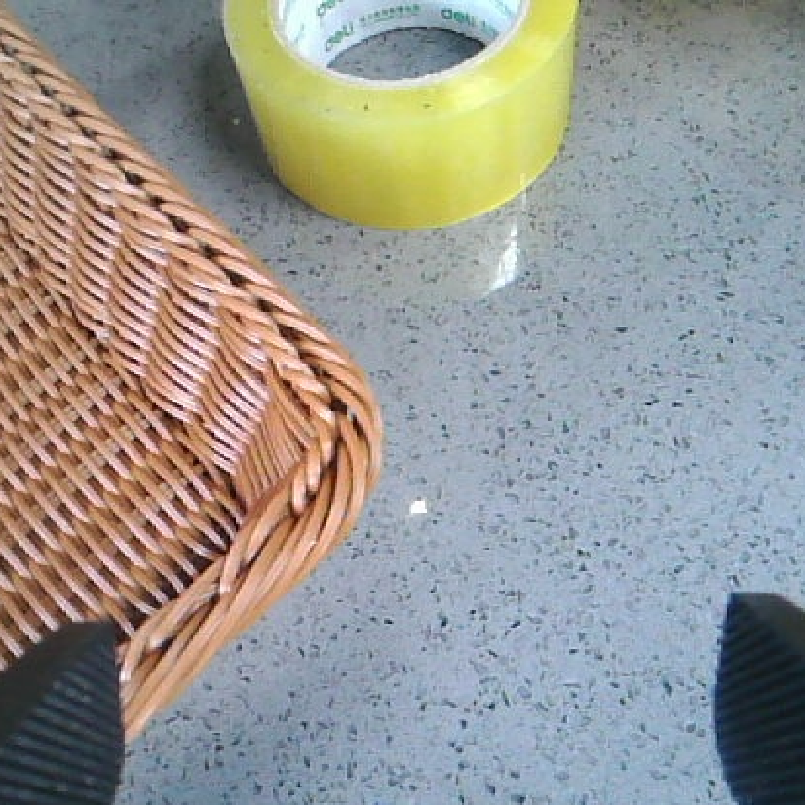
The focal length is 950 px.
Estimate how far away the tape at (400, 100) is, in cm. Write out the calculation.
Physical span ≈ 10.3 cm
Opposite edges: (252, 115), (570, 115)
Apparent span = 570 − 252 = 318 px
Depth = focal length × physical span ÷ apparent span = 950 × 10.3 ÷ 318 = 30.8 cm
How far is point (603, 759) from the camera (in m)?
0.239
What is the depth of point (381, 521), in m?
0.271
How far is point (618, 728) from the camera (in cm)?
24.2
